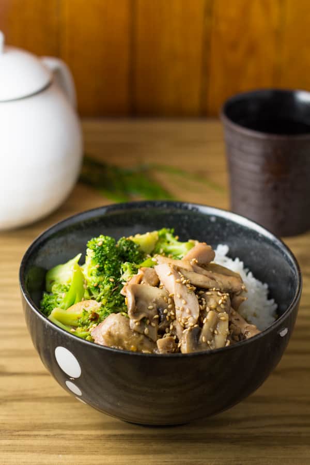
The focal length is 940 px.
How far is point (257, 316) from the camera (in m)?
0.570
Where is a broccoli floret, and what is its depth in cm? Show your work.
Pixel: (64, 293)
Edge pixels: (43, 312), (83, 276)
Size in the image = sqrt((83 - 43)^2 + (312 - 276)^2) = 54 px
True size ≈ 3.2 cm
Distance from the camera = focal length * true size / size in the image = 940 * 3.2 / 54 = 55.7 cm
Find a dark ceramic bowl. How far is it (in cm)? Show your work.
Pixel: (160, 373)
Edge pixels: (28, 325), (295, 313)
Size in the image = sqrt((295 - 28)^2 + (325 - 313)^2) = 267 px
True size ≈ 13.9 cm
Distance from the camera = focal length * true size / size in the image = 940 * 13.9 / 267 = 48.9 cm
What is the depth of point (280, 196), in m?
0.699
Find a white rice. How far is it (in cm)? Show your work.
Pixel: (254, 293)
Edge pixels: (220, 244), (269, 324)
Size in the image = sqrt((269 - 220)^2 + (324 - 244)^2) = 94 px
True size ≈ 5.8 cm
Distance from the camera = focal length * true size / size in the image = 940 * 5.8 / 94 = 58.0 cm
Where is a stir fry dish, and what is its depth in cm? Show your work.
Pixel: (149, 296)
Edge pixels: (46, 287), (242, 304)
Size in the image = sqrt((242 - 46)^2 + (304 - 287)^2) = 197 px
True size ≈ 10.8 cm
Distance from the camera = focal length * true size / size in the image = 940 * 10.8 / 197 = 51.5 cm
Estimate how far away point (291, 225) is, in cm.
71.1
